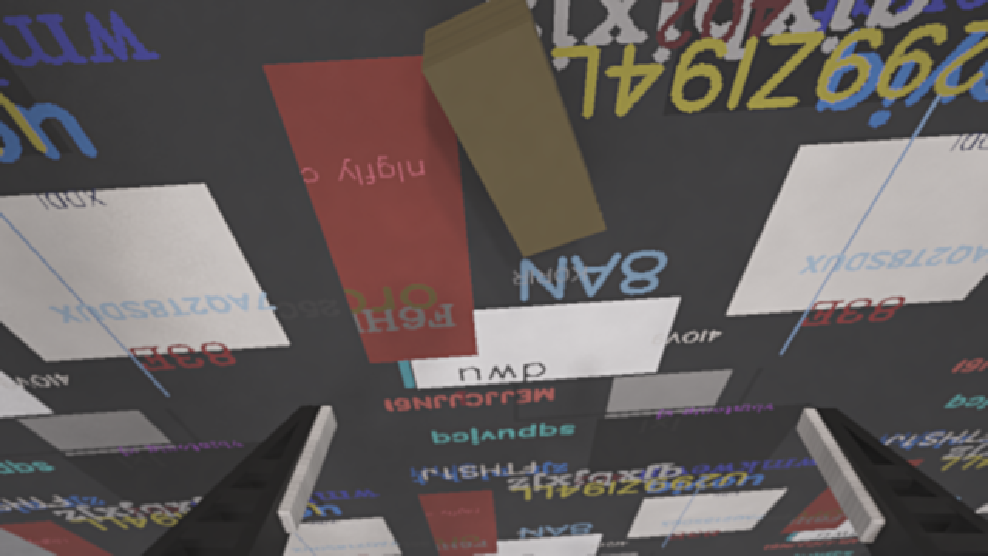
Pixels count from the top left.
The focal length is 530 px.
The block near (513, 122): left or right of the hand? Answer: left
Test item: indicate whether the point at (473, 501) is located left or right of the gripper. Answer: left
Forward distance along the approach axis, fingertips to the block near (513, 122) (centimetres)? A rough figure will do. Answer: 8
